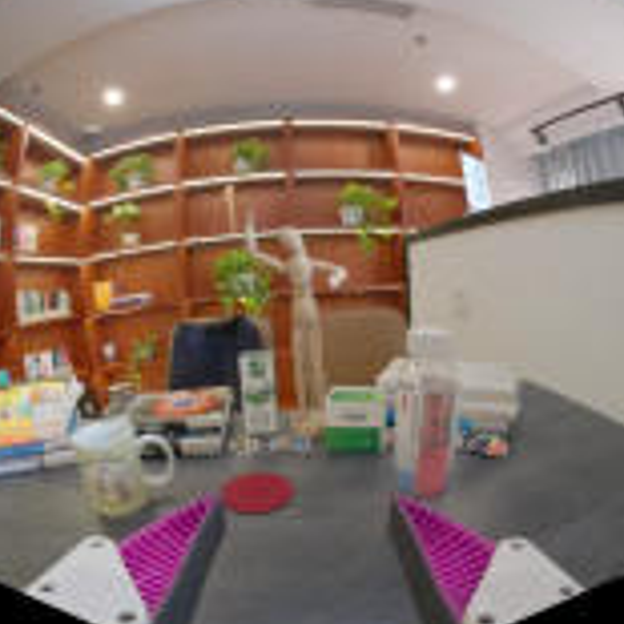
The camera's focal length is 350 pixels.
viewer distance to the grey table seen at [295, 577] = 25.3 cm
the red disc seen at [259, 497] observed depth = 39.1 cm
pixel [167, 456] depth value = 50.1 cm
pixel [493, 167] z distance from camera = 241.9 cm
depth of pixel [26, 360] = 155.3 cm
